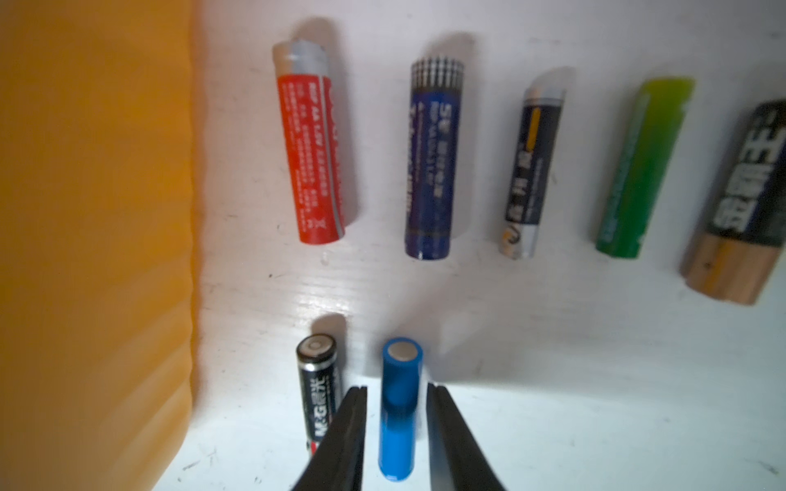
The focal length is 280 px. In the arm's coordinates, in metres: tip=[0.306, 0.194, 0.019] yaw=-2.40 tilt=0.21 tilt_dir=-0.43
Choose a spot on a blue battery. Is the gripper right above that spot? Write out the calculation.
Blue battery: at (398, 408)
Going straight down, the gripper lands at: (393, 400)
Offset right in the image ~ 0.001 m
Offset up in the image ~ 0.001 m
Image right, in the arm's axes = (cos(yaw), sin(yaw)) = (cos(-2.40), sin(-2.40)) = (-0.737, -0.675)
Image up, in the arm's axes = (-sin(yaw), cos(yaw)) = (0.675, -0.737)
Move = offset right * image right + offset up * image up = 0.001 * (-0.737, -0.675) + 0.001 * (0.675, -0.737) = (0.000, -0.001) m
Target = tip + move = (0.306, 0.194) + (0.000, -0.001) = (0.306, 0.193) m
Length of the move = sqrt(0.000**2 + (-0.001)**2) = 0.001 m
Lined up (within 0.02 m)? 0.001 < 0.02, so yes
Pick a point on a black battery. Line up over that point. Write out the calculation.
Black battery: at (319, 382)
Going straight down, the gripper lands at: (393, 400)
Offset right in the image ~ -0.024 m
Offset up in the image ~ 0.010 m
Image right, in the arm's axes = (cos(yaw), sin(yaw)) = (cos(-2.40), sin(-2.40)) = (-0.737, -0.675)
Image up, in the arm's axes = (-sin(yaw), cos(yaw)) = (0.675, -0.737)
Move = offset right * image right + offset up * image up = -0.024 * (-0.737, -0.675) + 0.010 * (0.675, -0.737) = (0.024, 0.009) m
Target = tip + move = (0.306, 0.194) + (0.024, 0.009) = (0.330, 0.203) m
Length of the move = sqrt(0.024**2 + 0.009**2) = 0.026 m
Lined up already (within 0.02 m)? 0.026 >= 0.02, so no
